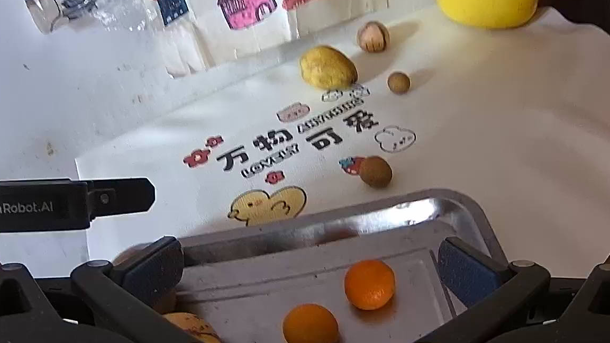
Sorting the small brown fruit at (376, 172) and the yellow lemon-like fruit at (327, 66) by pixel row counted from the top, smallest first, which ends up first in the list: the yellow lemon-like fruit at (327, 66) or the small brown fruit at (376, 172)?
A: the yellow lemon-like fruit
B: the small brown fruit
A
To centre the metal tray at (458, 208), which direction would be productive to pan, left or right?
A: left
B: right
B
A scanner reads this picture one horizontal line at a time, beginning with the bottom line. Which of the small brown fruit at (376, 172) or the round tan fruit at (374, 36) does it reach first?
A: the round tan fruit
B: the small brown fruit
B
